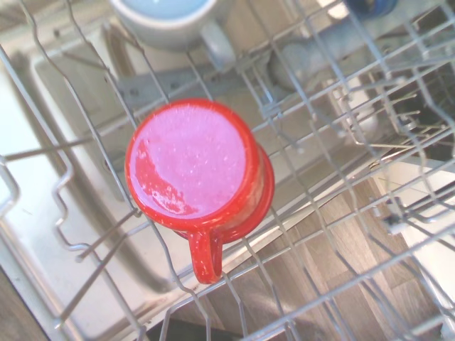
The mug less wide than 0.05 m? no
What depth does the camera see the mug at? Approximately 0.244 m.
